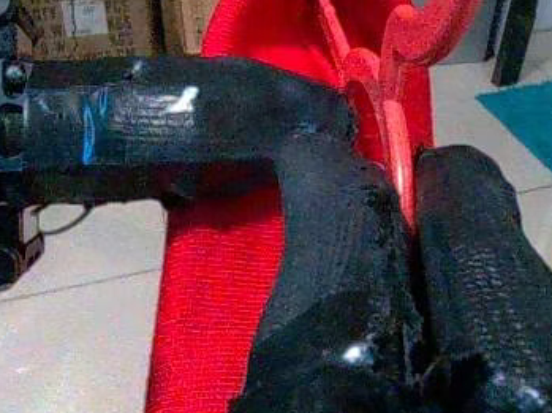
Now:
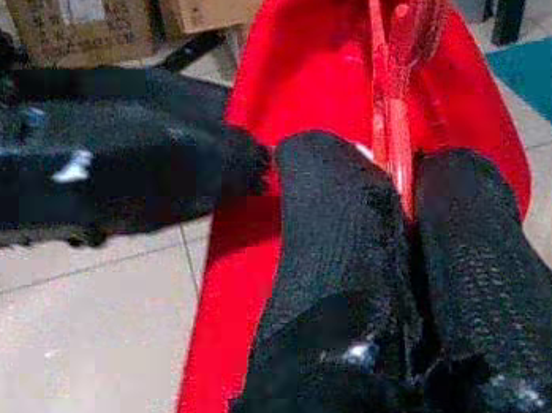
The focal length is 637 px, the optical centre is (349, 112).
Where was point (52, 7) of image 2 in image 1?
[56, 18]
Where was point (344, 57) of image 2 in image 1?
hidden
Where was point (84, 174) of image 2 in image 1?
moved
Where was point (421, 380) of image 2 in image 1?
on the gripper
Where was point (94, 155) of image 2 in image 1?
moved
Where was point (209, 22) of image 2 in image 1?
hidden
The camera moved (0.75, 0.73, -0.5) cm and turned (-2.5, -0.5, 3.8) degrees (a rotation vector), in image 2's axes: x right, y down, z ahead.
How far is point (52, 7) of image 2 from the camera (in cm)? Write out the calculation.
In image 1: (56, 18)
Lens distortion: small
Corrected for the turn = (56, 18) rotated by (2.5, 0.5, -3.8) degrees = (54, 9)
Disparity in x = 54 - 52 = 2 px, too small to triangulate
Depth by eye ~ 138.7 cm
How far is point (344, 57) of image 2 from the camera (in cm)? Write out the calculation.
In image 1: hidden, so can't triangulate
Depth by eye ~ 16.4 cm
